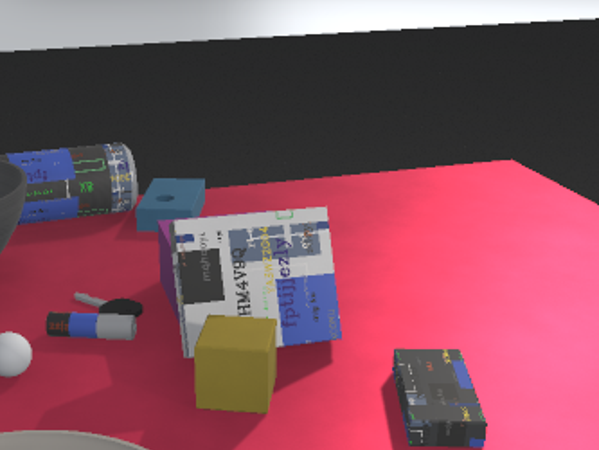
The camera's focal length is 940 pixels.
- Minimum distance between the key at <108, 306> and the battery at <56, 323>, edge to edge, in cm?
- 1.3 cm.
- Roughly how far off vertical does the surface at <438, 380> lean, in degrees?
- 90°.
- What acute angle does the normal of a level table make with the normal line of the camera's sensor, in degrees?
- 69°.
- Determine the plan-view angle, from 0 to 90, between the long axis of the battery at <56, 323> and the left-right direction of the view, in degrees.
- 3°.
